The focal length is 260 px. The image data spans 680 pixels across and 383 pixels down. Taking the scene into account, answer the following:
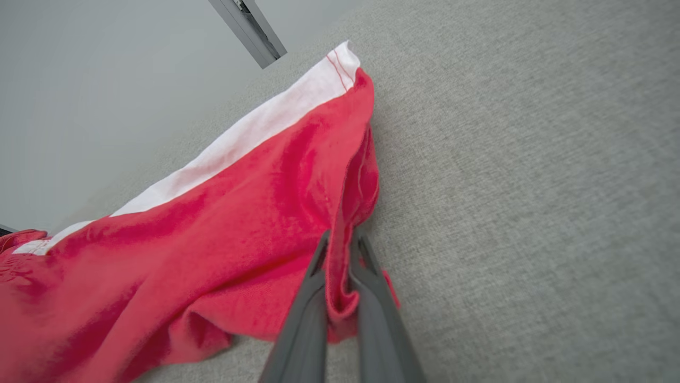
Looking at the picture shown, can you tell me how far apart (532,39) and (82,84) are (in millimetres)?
772

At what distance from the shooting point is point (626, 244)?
0.232ft

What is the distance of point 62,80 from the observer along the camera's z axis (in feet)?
1.695

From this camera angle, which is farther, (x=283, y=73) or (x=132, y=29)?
(x=132, y=29)

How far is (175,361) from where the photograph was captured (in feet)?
0.393

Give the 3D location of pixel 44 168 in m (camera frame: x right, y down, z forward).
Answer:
(-0.769, -0.060, 0.652)

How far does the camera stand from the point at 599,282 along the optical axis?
0.228 feet

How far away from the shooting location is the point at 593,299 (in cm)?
6.8

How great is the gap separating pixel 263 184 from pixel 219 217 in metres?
0.027

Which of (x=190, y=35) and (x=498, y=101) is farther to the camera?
(x=190, y=35)

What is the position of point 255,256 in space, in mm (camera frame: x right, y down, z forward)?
(-35, 28, 112)

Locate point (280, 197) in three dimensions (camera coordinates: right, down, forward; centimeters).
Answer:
(-2.6, 0.3, 12.1)

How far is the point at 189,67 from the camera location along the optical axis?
1.801 ft

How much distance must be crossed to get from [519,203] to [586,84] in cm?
6.3

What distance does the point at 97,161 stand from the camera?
669mm

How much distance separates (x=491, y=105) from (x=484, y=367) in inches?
4.03

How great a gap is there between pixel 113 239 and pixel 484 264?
0.216 meters

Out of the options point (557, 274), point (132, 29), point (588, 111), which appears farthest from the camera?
point (132, 29)

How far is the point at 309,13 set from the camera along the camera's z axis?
519mm

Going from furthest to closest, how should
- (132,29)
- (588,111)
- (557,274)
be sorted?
(132,29) > (588,111) > (557,274)

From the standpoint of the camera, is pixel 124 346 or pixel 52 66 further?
pixel 52 66

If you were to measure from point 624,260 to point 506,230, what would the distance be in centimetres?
3.0

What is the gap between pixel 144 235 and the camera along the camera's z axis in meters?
0.165
